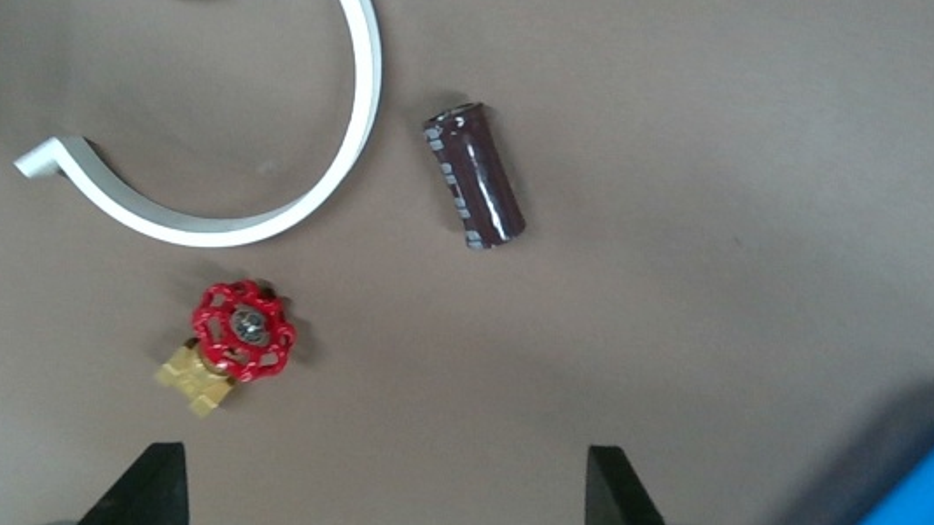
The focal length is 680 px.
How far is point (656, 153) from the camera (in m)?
0.315
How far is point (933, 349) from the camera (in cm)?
33.2
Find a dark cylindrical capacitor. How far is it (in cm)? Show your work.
Position in the image: (460, 139)
Edges: (450, 109), (498, 244)
Apparent span = √((498 - 450)² + (244 - 109)²) = 143 px
True span ≈ 6.4 cm
Distance = focal length × true span / apparent span = 680 × 6.4 / 143 = 30.4 cm
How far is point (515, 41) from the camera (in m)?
0.305
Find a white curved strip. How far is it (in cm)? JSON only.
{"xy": [70, 156], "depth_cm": 31.1}
